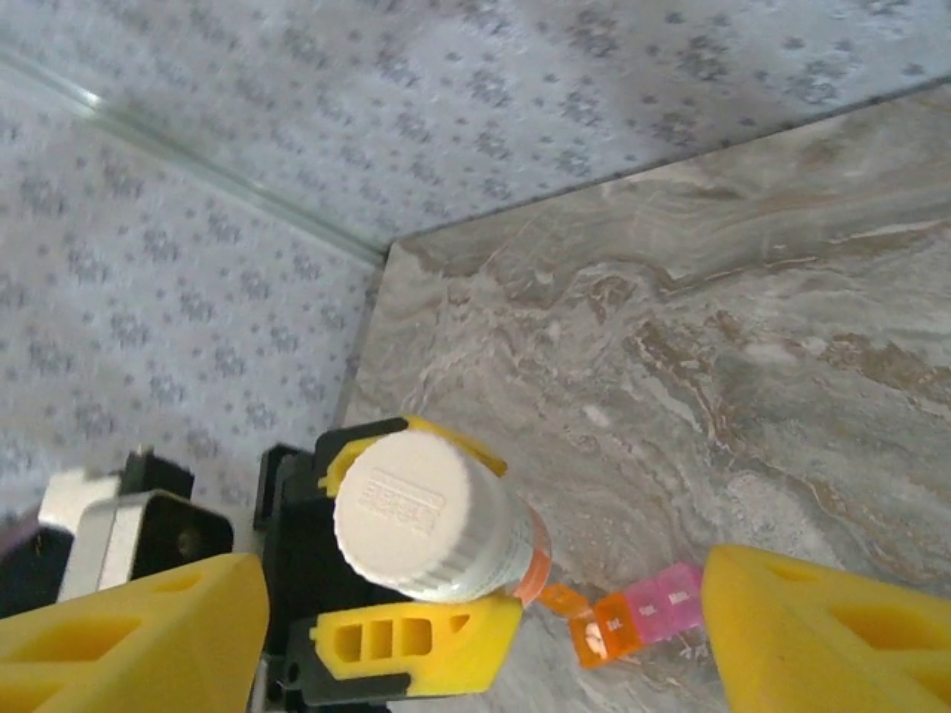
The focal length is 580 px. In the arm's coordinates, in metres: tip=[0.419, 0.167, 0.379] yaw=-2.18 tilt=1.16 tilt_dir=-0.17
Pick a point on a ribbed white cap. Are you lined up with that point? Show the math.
Ribbed white cap: pixel (424, 513)
Going straight down, the gripper lands at: (944, 656)
Error right in the picture ≈ -0.045 m
Error up in the picture ≈ 0.025 m
Picture right, in the arm's axes = (cos(yaw), sin(yaw)) = (cos(-2.18), sin(-2.18)) = (-0.572, -0.820)
Picture up, in the arm's axes = (-sin(yaw), cos(yaw)) = (0.820, -0.572)
Move = error right · picture right + error up · picture up = -0.045 · (-0.572, -0.820) + 0.025 · (0.820, -0.572) = (0.046, 0.023) m
New position = tip + move = (0.419, 0.167) + (0.046, 0.023) = (0.465, 0.190) m
Length of the move = √(0.046² + 0.023²) = 0.051 m
Lined up (within 0.02 m)? 0.051 ≥ 0.02, so no
